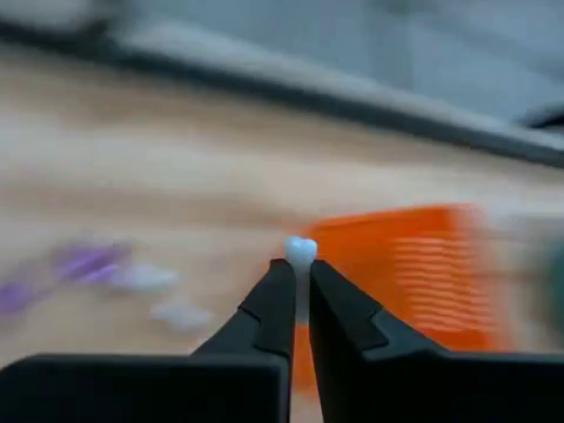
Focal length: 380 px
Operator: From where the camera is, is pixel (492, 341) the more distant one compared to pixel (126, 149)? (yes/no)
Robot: yes
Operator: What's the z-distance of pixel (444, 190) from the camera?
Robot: 14.9 inches
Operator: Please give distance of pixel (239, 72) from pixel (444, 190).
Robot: 9.1 inches
